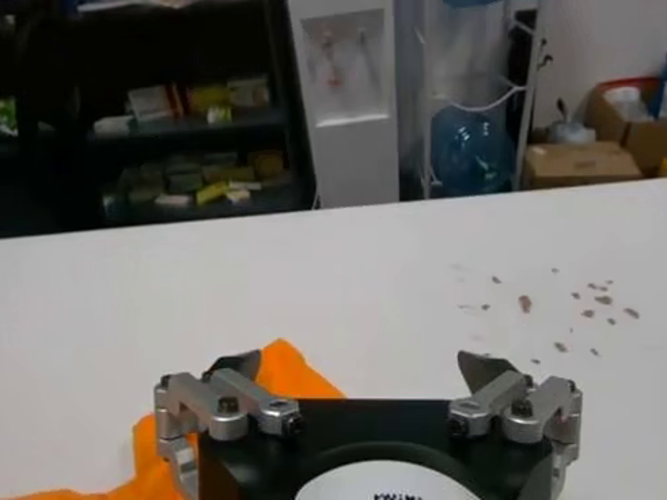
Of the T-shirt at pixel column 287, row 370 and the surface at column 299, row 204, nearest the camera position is the T-shirt at pixel column 287, row 370.
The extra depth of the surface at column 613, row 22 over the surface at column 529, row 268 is 127.3 cm.
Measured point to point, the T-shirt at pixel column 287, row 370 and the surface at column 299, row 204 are 139.6 cm apart.
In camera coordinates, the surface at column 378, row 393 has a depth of 28.3 cm.
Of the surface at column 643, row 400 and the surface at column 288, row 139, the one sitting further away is the surface at column 288, row 139.
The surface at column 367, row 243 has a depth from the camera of 40.3 cm.
